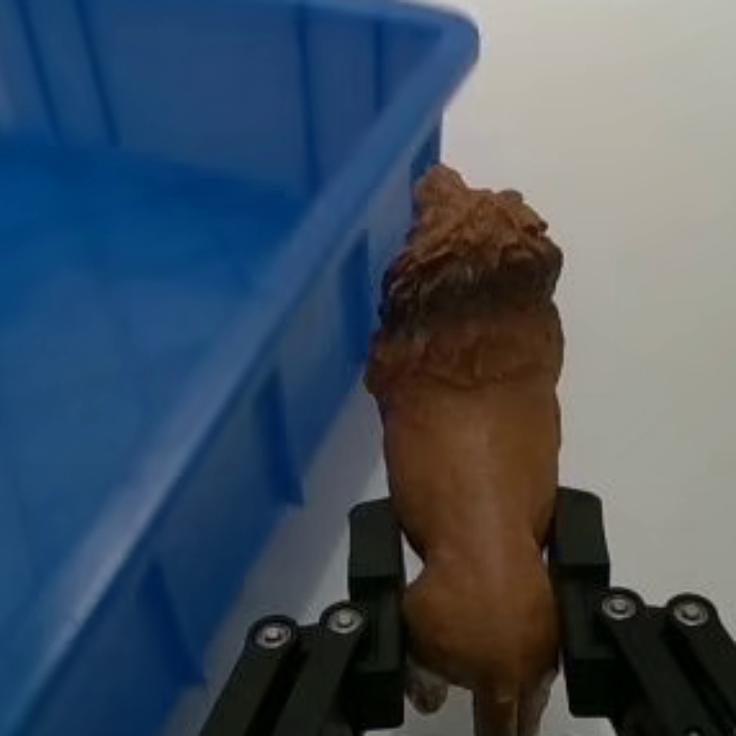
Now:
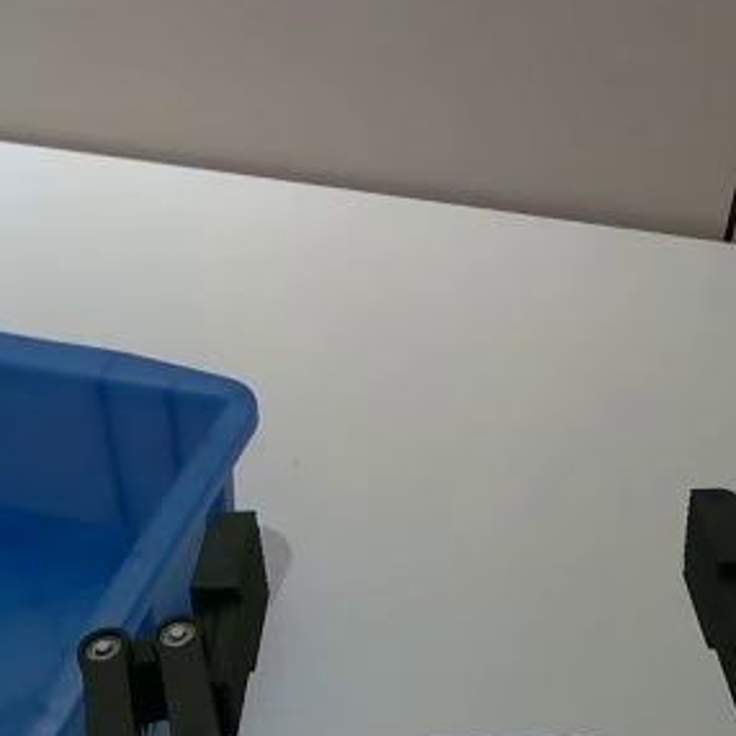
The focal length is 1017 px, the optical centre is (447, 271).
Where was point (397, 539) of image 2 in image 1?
[610, 230]
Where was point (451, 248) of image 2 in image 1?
out of view
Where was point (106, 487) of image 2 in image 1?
[297, 145]
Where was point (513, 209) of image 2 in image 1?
out of view
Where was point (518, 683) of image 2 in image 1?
out of view
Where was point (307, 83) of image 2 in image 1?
out of view
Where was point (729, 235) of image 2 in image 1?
out of view
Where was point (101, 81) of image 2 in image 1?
out of view
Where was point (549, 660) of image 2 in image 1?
out of view
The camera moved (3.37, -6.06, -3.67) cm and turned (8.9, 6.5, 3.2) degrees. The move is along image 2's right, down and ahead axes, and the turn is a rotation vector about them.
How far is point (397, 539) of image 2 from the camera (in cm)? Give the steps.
Same point in image 1: (610, 230)
Lens distortion: small
Corrected for the turn = (610, 230) rotated by (-8.9, -6.5, -3.2) degrees = (496, 382)
Shift in y = 382 - 539 = -157 px
Pixels from centre = 382 - 271 = 111 px
Depth = (focal length * move down - pixels from centre * move ahead) / shift = (1017 * (-6.06) - 111 * (-3.67)) / (-157) = (-6163.02 - (-407.37)) / (-157) = -5755.65 / (-157) = 36.7 cm
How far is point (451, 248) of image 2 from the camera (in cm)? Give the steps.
Same point in image 1: out of view, so can't triangulate
Estimated depth: about 52.3 cm
